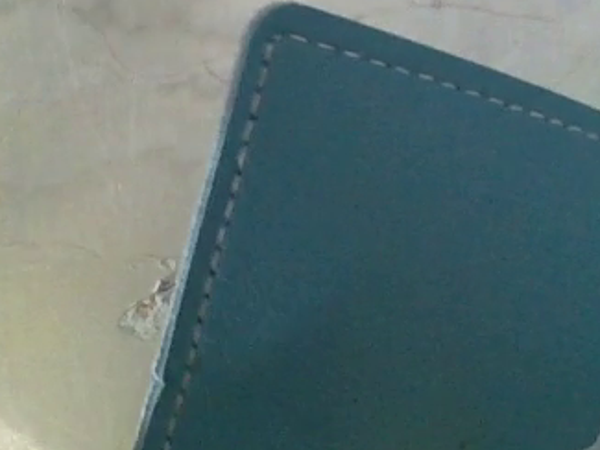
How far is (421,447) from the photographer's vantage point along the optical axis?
8.9 centimetres

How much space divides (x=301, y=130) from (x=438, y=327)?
1.15 inches

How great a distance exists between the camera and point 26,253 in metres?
0.11

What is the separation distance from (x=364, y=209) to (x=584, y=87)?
0.04 m

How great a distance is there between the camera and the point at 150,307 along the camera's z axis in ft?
0.37

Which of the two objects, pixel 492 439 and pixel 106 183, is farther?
pixel 106 183

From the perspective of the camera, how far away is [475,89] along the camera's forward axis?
0.09 m

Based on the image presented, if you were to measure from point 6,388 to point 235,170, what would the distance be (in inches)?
2.38

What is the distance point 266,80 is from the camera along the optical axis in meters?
0.08

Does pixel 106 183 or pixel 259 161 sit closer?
pixel 259 161

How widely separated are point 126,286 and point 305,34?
0.05 metres

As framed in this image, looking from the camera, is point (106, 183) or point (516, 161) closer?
point (516, 161)

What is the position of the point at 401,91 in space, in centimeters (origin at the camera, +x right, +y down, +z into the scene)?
(1.2, -1.6, 8.7)

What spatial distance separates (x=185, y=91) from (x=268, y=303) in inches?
1.73

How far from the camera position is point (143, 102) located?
11.4cm

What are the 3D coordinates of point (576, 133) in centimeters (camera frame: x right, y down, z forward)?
(3.5, -1.1, 9.3)

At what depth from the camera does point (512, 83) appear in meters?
0.09

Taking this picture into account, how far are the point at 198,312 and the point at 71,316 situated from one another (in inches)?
1.58

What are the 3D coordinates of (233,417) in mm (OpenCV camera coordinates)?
(-8, 23, 83)

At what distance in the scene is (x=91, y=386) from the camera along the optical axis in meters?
0.11

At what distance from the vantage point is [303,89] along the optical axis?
0.09m
